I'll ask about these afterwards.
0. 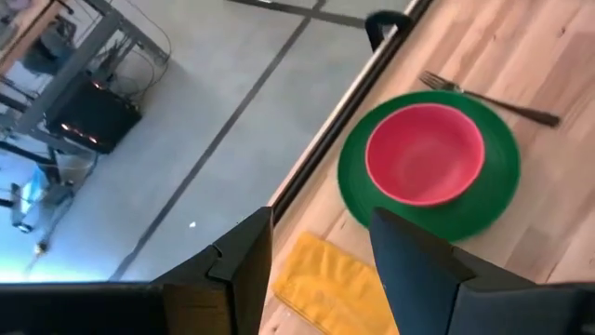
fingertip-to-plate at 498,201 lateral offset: 0.245 m right.
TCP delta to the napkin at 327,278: 0.030 m right, 0.249 m down, 0.269 m forward.
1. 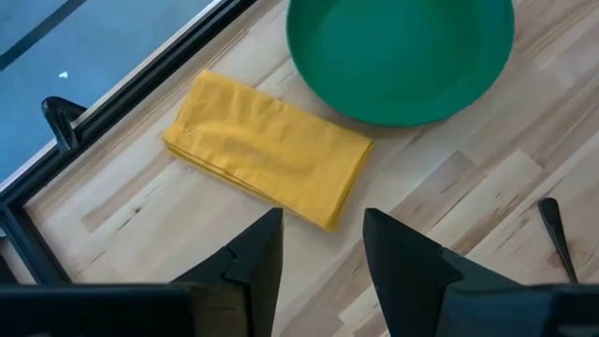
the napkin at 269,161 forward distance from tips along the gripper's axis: 0.237 m.
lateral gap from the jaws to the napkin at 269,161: 0.048 m left.
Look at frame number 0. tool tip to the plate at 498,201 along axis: 0.252 m.
